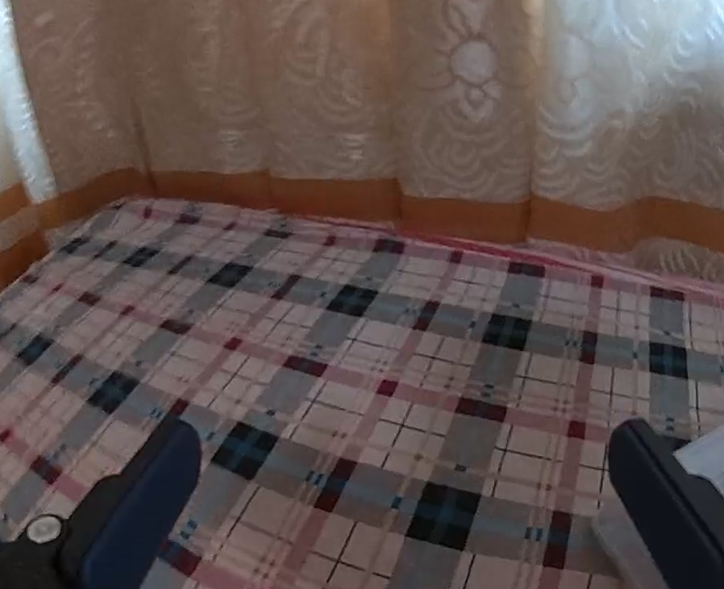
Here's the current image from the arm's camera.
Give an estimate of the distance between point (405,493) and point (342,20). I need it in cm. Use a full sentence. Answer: The real-world distance between point (405,493) and point (342,20) is approximately 25.0 cm.
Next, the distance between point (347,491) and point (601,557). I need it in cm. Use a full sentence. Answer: Going straight from point (347,491) to point (601,557) covers 9.4 cm.
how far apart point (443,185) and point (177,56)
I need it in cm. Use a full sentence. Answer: As the crow flies, point (443,185) to point (177,56) is 21.2 cm.
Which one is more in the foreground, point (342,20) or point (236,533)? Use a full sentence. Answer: Between point (236,533) and point (342,20), the nearer to the camera turns out to be point (236,533).
